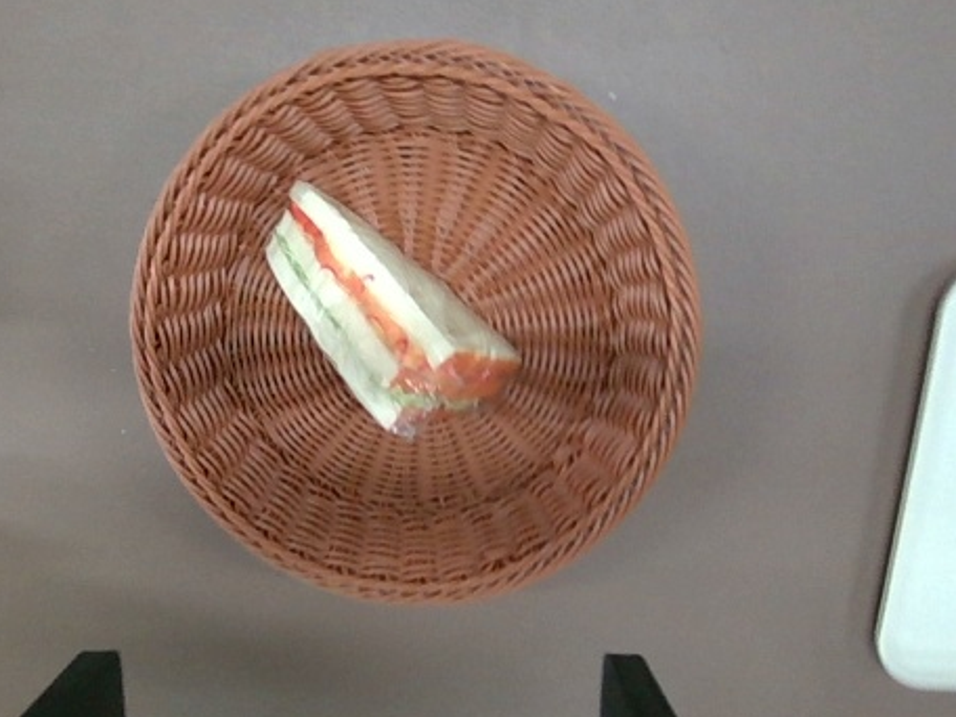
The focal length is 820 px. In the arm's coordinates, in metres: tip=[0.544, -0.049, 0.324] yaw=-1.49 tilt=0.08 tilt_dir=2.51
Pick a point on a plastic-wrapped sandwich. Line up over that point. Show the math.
Plastic-wrapped sandwich: pixel (411, 351)
Where the gripper would land: (422, 424)
Offset right in the image ~ -0.004 m
Offset up in the image ~ 0.031 m
Image right, in the arm's axes = (cos(yaw), sin(yaw)) = (cos(-1.49), sin(-1.49)) = (0.081, -0.997)
Image up, in the arm's axes = (-sin(yaw), cos(yaw)) = (0.997, 0.081)
Move = offset right * image right + offset up * image up = -0.004 * (0.081, -0.997) + 0.031 * (0.997, 0.081) = (0.031, 0.006) m
New position = tip + move = (0.544, -0.049) + (0.031, 0.006) = (0.575, -0.043) m
Distance to move = sqrt(0.031**2 + 0.006**2) = 0.032 m
Lined up before moving (within 0.02 m)? 0.032 >= 0.02, so no
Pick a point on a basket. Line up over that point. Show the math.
Basket: pixel (504, 183)
Where the gripper would land: (422, 424)
Offset right in the image ~ 0.039 m
Offset up in the image ~ 0.104 m
Image right, in the arm's axes = (cos(yaw), sin(yaw)) = (cos(-1.49), sin(-1.49)) = (0.081, -0.997)
Image up, in the arm's axes = (-sin(yaw), cos(yaw)) = (0.997, 0.081)
Move = offset right * image right + offset up * image up = 0.039 * (0.081, -0.997) + 0.104 * (0.997, 0.081) = (0.107, -0.030) m
New position = tip + move = (0.544, -0.049) + (0.107, -0.030) = (0.651, -0.079) m
Distance to move = sqrt(0.107**2 + (-0.030)**2) = 0.111 m
Lined up before moving (within 0.02 m)? 0.111 >= 0.02, so no
